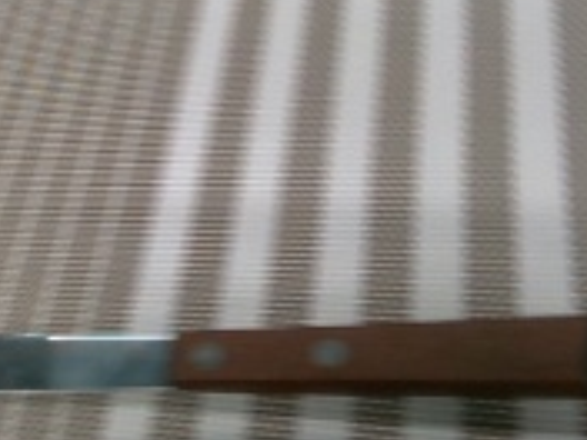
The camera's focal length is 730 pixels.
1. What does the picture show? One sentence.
A metal utensil with a riveted brown handle lies across a woven, striped surface in white and grey-brown.
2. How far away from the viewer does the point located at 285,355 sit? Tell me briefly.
Maybe 16.9 cm.
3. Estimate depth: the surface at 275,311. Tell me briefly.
The camera is 17.6 cm from the surface at 275,311.
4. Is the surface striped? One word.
Yes
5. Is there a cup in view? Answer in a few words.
No, there's no cup.
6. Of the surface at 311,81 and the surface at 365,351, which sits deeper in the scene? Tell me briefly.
the surface at 311,81
